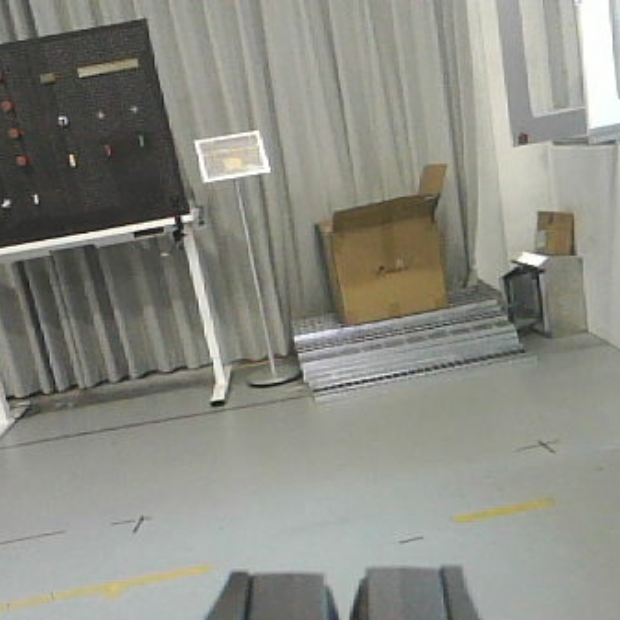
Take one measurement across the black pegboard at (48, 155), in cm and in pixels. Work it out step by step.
True size ≈ 76.7 cm
Endpoints: (29, 40), (62, 234)
Apparent size = √((62 − 29)² + (234 − 40)²) = 197 px
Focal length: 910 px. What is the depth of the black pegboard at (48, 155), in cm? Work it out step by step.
Distance from the camera = focal length × true size / apparent size = 910 × 76.7 / 197 = 354.3 cm
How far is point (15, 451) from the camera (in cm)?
384.6
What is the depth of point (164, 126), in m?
3.770
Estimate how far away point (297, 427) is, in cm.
352.0
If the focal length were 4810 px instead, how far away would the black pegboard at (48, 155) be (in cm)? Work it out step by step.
Distance from the camera = focal length × true size / apparent size = 4810 × 76.7 / 197 = 1872.7 cm
